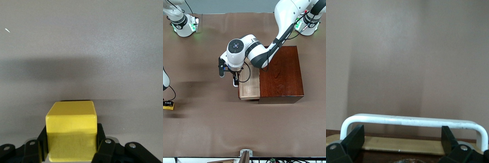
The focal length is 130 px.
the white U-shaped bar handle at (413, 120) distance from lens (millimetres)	146
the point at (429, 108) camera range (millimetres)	297
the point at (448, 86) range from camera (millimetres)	293
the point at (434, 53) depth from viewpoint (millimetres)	292
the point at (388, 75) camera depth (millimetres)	298
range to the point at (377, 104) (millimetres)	301
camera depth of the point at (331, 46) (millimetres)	299
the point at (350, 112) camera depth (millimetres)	304
